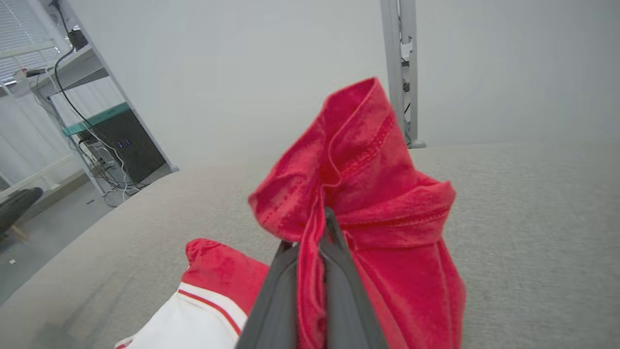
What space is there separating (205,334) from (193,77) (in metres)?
0.819

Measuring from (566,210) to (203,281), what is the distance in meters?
0.372

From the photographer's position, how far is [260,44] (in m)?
0.652

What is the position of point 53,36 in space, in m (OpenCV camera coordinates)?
(-1.142, -0.700, 0.989)

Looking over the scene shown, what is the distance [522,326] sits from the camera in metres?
0.161

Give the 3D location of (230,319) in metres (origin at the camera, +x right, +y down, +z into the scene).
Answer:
(-0.070, 0.111, 0.209)

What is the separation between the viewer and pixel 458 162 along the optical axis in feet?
1.102

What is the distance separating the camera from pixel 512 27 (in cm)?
46.5

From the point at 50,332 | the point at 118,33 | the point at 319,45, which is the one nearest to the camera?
the point at 50,332

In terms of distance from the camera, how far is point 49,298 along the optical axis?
351 millimetres

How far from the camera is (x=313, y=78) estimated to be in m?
0.662

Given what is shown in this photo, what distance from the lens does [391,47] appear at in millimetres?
563

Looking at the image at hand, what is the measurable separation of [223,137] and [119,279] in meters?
0.664

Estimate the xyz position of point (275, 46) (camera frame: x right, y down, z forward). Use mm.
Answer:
(-92, -398, 641)

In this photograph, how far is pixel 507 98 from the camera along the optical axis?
21.23 inches

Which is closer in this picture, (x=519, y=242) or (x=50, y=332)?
(x=519, y=242)

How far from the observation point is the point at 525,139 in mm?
573

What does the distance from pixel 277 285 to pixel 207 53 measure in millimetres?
845

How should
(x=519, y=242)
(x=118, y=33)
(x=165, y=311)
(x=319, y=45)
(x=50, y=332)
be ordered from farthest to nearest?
1. (x=118, y=33)
2. (x=319, y=45)
3. (x=50, y=332)
4. (x=165, y=311)
5. (x=519, y=242)

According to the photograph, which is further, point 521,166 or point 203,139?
point 203,139

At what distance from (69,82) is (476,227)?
160.5 centimetres

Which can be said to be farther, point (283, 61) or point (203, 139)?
point (203, 139)

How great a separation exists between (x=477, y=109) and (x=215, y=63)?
74.2 centimetres
